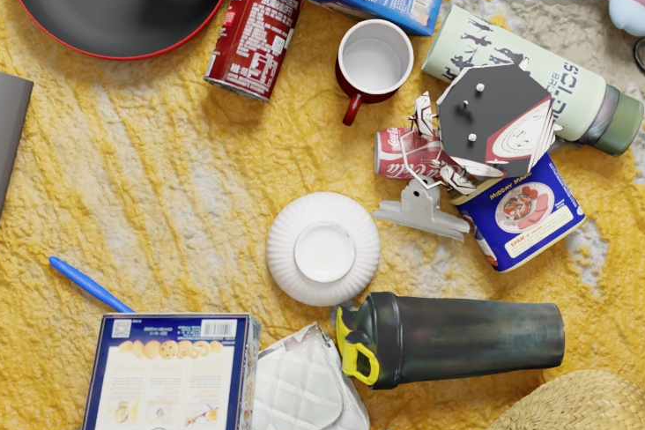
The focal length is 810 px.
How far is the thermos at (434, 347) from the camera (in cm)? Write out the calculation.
Edge pixels: (335, 339), (564, 339)
Actual size parallel to the image plane: about 22.9 cm
Size in the image = 564 - 335 = 229 px
Distance from the camera = focal length * actual size / size in the image = 810 * 22.9 / 229 = 81.0 cm
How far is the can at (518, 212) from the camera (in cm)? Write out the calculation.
Edge pixels: (475, 241), (567, 185)
Actual size parallel to the image plane: about 11.2 cm
Size in the image = sqrt((567 - 475)^2 + (241 - 185)^2) = 108 px
Distance from the camera = focal length * actual size / size in the image = 810 * 11.2 / 108 = 84.0 cm
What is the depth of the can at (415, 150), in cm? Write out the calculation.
Edge pixels: (374, 157), (447, 157)
Actual size parallel to the image plane: about 7.5 cm
Size in the image = 447 - 374 = 73 px
Distance from the camera = focal length * actual size / size in the image = 810 * 7.5 / 73 = 83.2 cm
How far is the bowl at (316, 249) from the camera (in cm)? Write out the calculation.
Edge pixels: (323, 191), (323, 307)
Actual size parallel to the image plane: about 11.5 cm
Size in the image = 307 - 191 = 116 px
Distance from the camera = focal length * actual size / size in the image = 810 * 11.5 / 116 = 80.3 cm
